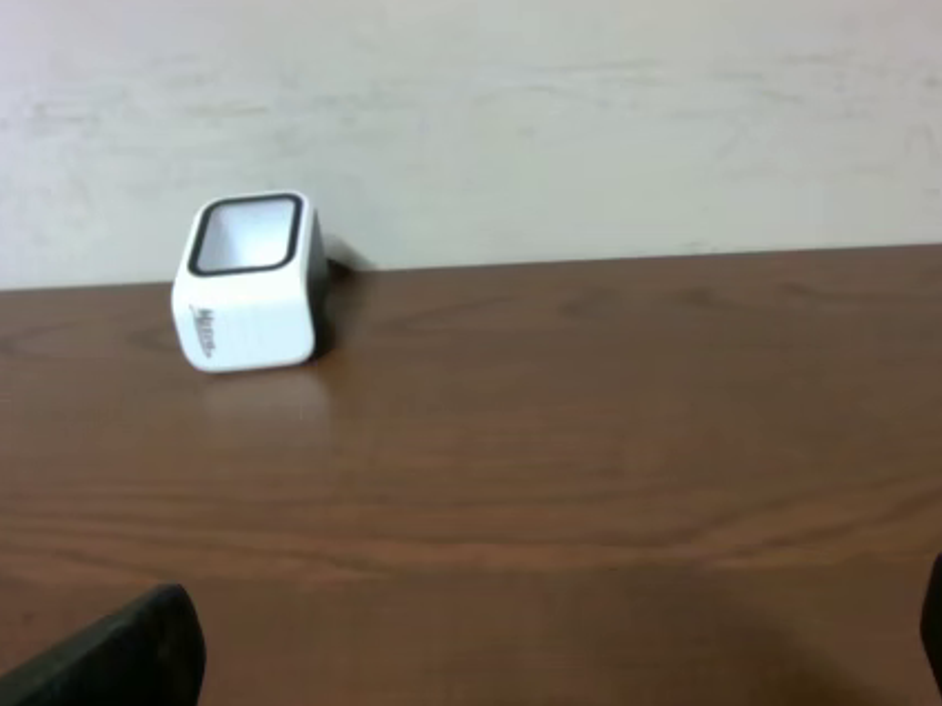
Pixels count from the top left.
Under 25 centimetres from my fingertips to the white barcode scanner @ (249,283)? Nope.
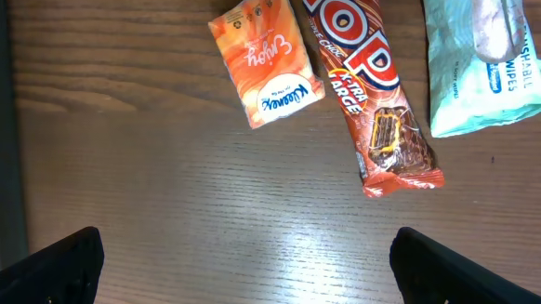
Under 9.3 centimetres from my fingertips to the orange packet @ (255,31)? Nope.
